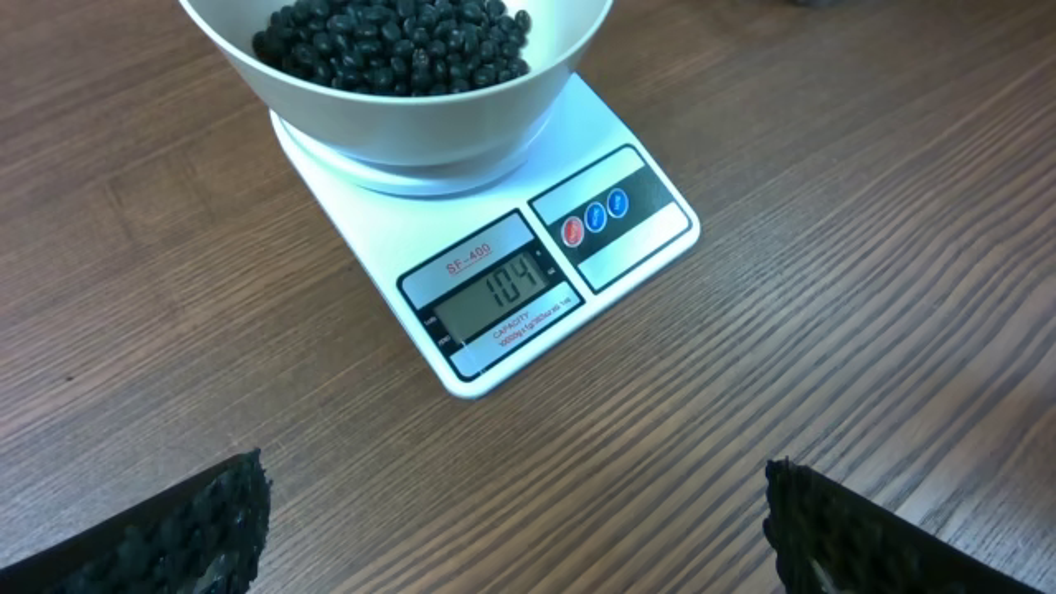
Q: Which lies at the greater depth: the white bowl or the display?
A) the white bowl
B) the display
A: B) the display
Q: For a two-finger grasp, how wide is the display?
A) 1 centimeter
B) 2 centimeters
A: B) 2 centimeters
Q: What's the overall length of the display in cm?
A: 5 centimeters.
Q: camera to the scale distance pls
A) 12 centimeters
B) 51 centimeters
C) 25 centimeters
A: C) 25 centimeters
